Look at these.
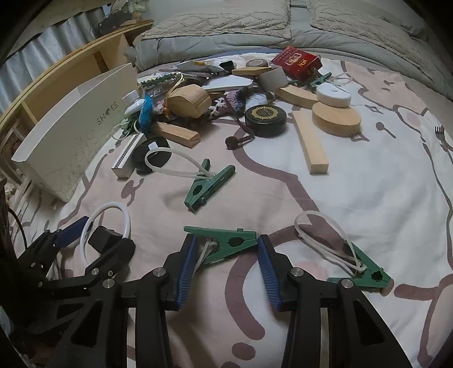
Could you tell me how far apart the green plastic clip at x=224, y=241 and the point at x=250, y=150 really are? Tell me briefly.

approx 3.8 inches

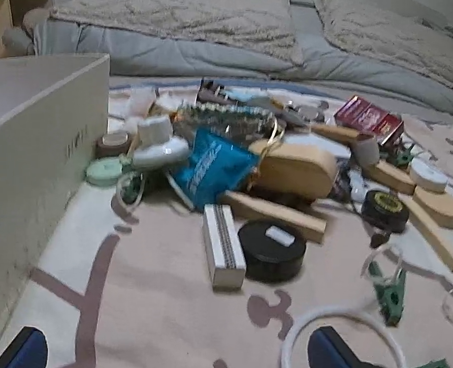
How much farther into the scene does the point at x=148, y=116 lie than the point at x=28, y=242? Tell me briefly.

4.9 inches farther.

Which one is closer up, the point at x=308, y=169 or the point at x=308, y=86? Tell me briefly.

The point at x=308, y=169 is the nearer one.

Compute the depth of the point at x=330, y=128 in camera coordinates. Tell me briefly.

It's roughly 13.4 inches from the lens.

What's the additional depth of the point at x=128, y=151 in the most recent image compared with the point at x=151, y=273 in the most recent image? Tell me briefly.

Roughly 5.2 inches.

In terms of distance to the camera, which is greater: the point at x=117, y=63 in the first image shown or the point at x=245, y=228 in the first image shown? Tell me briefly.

The point at x=117, y=63 in the first image shown is farther.

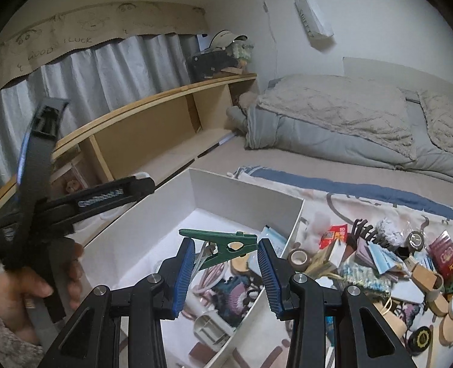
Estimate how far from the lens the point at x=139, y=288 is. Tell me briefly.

2.5 inches.

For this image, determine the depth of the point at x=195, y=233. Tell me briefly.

It's about 4.6 inches away.

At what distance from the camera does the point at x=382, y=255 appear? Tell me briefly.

Maybe 7.4 inches.

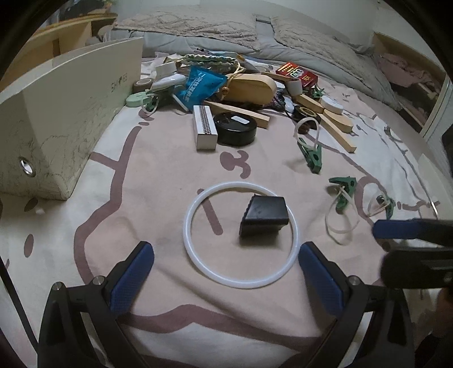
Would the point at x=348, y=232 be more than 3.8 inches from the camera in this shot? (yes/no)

yes

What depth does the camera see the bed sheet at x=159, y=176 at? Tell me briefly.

The depth is 5.5 inches.

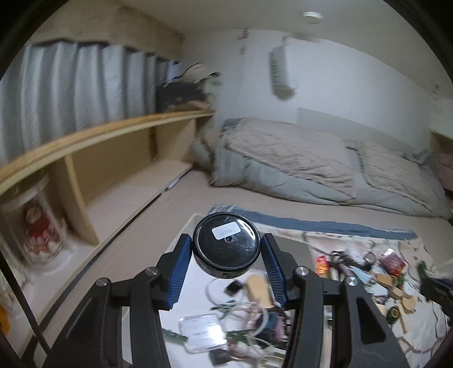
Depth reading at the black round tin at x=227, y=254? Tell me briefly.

The depth is 4.2 inches.

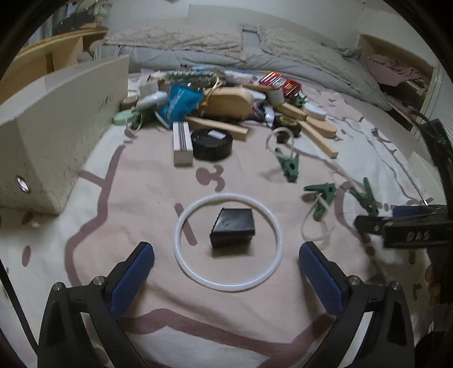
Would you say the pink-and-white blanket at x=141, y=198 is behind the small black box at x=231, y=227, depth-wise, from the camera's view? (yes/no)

yes

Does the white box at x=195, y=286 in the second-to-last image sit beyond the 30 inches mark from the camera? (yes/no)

no

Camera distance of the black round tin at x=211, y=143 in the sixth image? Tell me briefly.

Depth: 7.0 inches.

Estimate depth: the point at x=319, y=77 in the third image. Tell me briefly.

About 30.3 inches.

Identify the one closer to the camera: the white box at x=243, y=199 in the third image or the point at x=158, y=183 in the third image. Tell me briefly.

Going with the white box at x=243, y=199 in the third image.

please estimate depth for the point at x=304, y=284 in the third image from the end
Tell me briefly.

That's 3.8 inches.

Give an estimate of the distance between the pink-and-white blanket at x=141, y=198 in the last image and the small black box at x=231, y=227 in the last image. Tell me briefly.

It comes to 3.5 inches.

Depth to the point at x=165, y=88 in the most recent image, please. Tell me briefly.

I'd say 8.7 inches.

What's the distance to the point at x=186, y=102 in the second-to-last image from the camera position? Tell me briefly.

The camera is 36.1 inches from the point at x=186, y=102 in the second-to-last image.

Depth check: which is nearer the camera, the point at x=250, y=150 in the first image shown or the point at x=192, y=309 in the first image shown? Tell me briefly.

The point at x=192, y=309 in the first image shown is closer.

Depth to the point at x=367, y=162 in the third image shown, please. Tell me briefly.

It's 20.9 inches away.

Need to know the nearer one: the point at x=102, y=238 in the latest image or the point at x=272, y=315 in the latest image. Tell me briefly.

The nearer one is the point at x=272, y=315 in the latest image.

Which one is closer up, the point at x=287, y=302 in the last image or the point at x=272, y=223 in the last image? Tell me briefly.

The point at x=287, y=302 in the last image is nearer.

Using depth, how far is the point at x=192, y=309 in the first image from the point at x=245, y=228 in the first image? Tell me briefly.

Estimated: 2.7 inches.

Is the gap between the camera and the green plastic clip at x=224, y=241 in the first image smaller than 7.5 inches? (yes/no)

yes

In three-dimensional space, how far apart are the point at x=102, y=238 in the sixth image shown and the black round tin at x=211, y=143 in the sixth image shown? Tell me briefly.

Around 5.5 inches.

